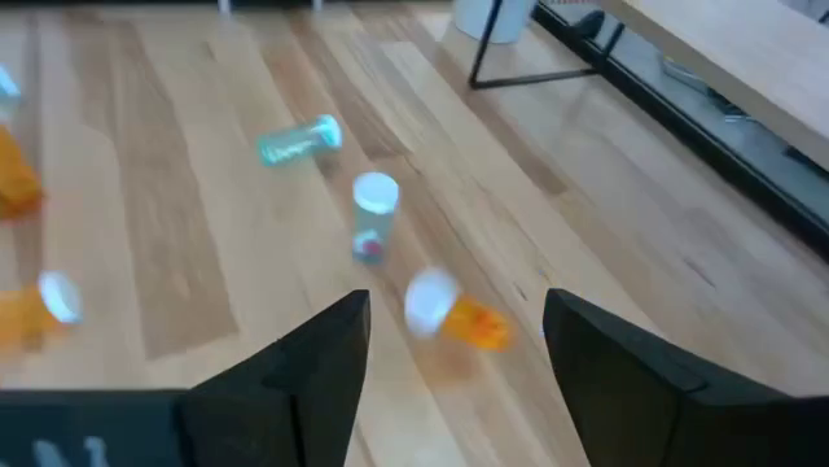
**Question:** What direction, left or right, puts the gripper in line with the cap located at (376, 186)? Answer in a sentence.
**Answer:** Relative to the end effector, the cap located at (376, 186) falls on the left.

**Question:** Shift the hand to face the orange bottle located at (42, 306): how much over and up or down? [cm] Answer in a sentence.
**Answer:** Lining up the fingers on the orange bottle located at (42, 306) means moving them 20.7 cm to the left and 5.4 cm down.

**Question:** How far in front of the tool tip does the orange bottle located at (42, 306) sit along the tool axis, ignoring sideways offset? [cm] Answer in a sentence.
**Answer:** The gripper's remaining advance to be level with the orange bottle located at (42, 306) is 9.2 cm.

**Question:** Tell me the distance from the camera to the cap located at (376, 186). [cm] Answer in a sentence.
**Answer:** The cap located at (376, 186) is at a depth of 25.0 cm.

